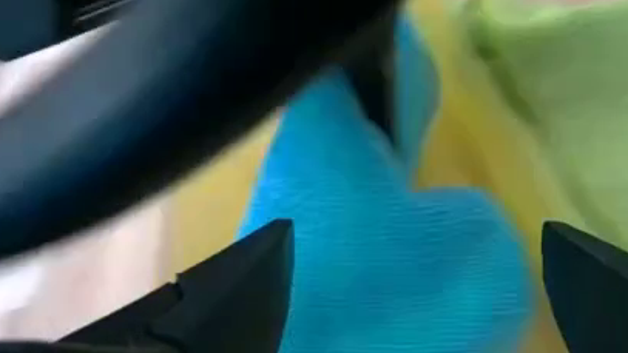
Question: Please tell me the depth of the spot at pixel (x=121, y=231) as seen from the camera.
Answer: 29.6 centimetres

Question: please estimate depth for the spot at pixel (x=574, y=168)
Answer: 20.3 centimetres

Question: Could you tell me how far apart the spot at pixel (x=574, y=168) and the spot at pixel (x=585, y=136) really are?
Answer: 1.6 centimetres

Question: From the camera's viewpoint, is the spot at pixel (x=585, y=136) closer in than the spot at pixel (x=380, y=67)? Yes or no?
Answer: no

Question: From the camera, how far is the spot at pixel (x=546, y=181)?
Answer: 20.6 centimetres

Question: Work out how far the spot at pixel (x=526, y=142) is from the camera's viewpoint.
Answer: 21.7 centimetres

Question: Looking at this photo, what's the depth of the spot at pixel (x=442, y=100)?
Answer: 24.5 centimetres

